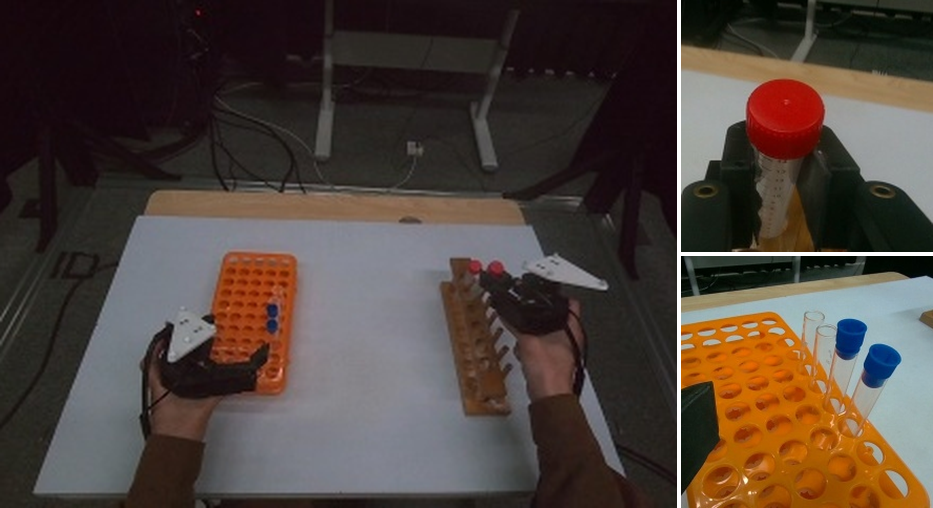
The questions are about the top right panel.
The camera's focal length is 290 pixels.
**Question:** How far would I have to move to get from the red cap near (784, 119) to the spot at pixel (688, 108) in a straight line?
**Answer:** Looks like 29.9cm.

**Question:** Now determine: the red cap near (784, 119) or the spot at pixel (688, 108), which is farther from the camera?
**Answer:** The spot at pixel (688, 108) is the farther one.

**Question:** Checking: how far is the spot at pixel (850, 112) from the spot at pixel (769, 27)?
**Answer:** roughly 168.3cm

**Question:** In terms of distance from the camera, does the spot at pixel (805, 62) exceed the spot at pixel (850, 112)? Return a boolean.
**Answer:** true

**Question:** What is the depth value of the spot at pixel (769, 27)?
**Answer:** I'd estimate 189.4cm.

**Question:** what is distance of the spot at pixel (926, 157) to the camera
**Answer:** It's 31.7cm away.

